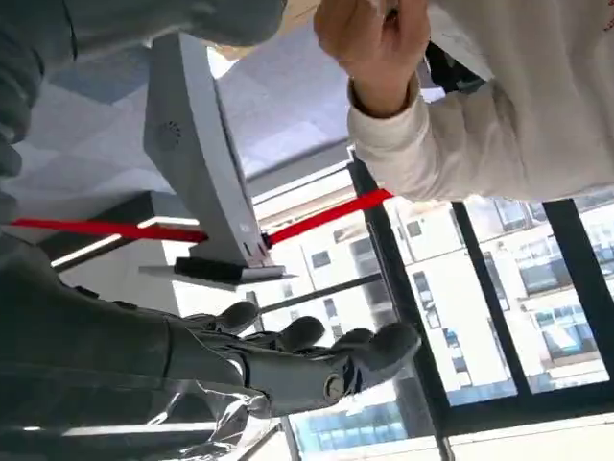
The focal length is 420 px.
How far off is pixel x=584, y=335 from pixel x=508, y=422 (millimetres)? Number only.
941

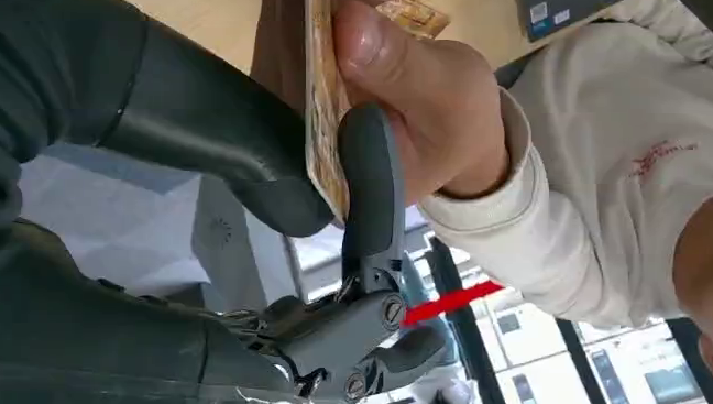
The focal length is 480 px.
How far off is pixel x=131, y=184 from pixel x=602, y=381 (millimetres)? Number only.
3362

